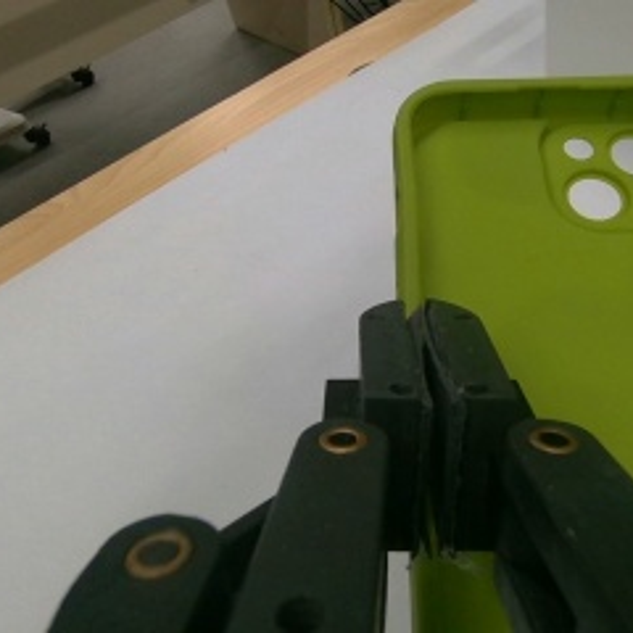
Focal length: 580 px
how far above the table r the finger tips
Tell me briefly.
The tool tip's height over the table is 4.6 inches.
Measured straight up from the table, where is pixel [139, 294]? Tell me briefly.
Relative to the table, the height of pixel [139, 294] is 0.0 inches.
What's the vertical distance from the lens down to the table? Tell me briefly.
The lens's height over the table is 8.2 inches.
